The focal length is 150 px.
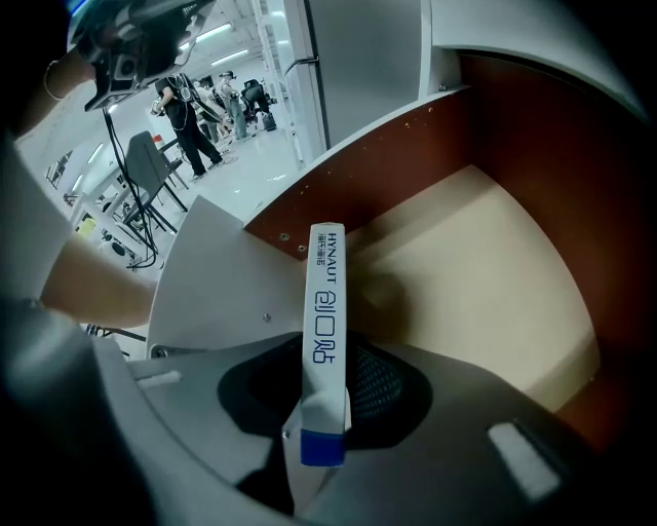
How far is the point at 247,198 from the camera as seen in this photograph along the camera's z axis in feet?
4.079

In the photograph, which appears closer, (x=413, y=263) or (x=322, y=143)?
(x=413, y=263)

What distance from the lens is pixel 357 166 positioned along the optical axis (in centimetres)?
12.4

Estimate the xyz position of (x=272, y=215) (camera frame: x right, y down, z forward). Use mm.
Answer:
(-57, -42, 146)

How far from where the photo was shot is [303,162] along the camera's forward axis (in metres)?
0.925

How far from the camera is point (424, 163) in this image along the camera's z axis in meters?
0.129

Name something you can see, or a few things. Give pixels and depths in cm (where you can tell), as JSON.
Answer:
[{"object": "small white box", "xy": [325, 293], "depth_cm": 9.3}, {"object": "open drawer", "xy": [484, 278]}]

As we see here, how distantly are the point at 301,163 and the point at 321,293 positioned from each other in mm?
1080

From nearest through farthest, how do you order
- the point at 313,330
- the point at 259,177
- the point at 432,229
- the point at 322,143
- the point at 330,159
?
the point at 313,330, the point at 330,159, the point at 432,229, the point at 322,143, the point at 259,177

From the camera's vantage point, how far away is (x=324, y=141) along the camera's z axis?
426mm

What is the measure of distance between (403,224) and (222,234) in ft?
0.609

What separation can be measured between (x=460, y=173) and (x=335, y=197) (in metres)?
0.154

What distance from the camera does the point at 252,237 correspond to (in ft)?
0.517

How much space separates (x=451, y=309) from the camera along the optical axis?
0.376 ft

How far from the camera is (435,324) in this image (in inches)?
4.68

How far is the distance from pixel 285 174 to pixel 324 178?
1391 mm

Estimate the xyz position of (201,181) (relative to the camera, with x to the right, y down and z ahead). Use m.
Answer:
(-2.084, -1.236, 1.942)

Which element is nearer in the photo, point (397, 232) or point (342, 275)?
point (342, 275)
